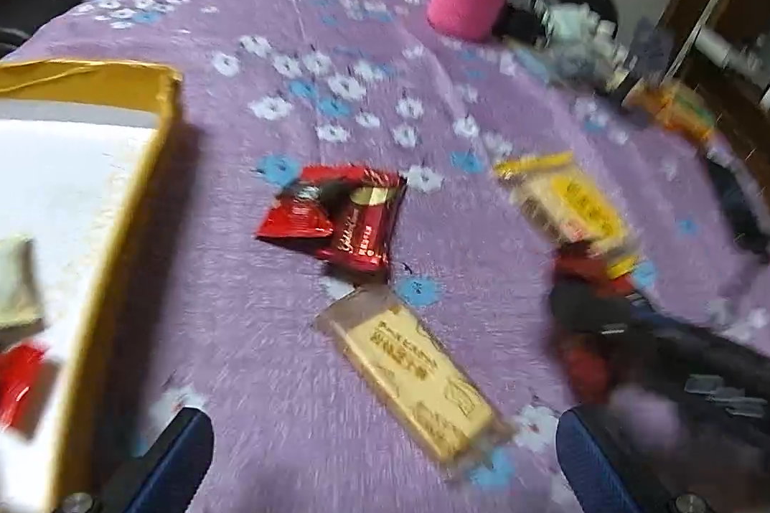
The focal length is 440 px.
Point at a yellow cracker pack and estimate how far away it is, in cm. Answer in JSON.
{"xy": [576, 214], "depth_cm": 25.3}
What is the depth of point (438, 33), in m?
0.429
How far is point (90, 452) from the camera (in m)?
0.121
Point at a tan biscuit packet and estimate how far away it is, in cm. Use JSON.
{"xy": [418, 379], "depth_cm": 17.5}
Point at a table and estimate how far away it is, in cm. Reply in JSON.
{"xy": [533, 56], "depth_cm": 44.1}
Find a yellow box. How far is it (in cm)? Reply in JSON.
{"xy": [131, 192], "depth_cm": 14.7}
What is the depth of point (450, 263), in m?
0.225
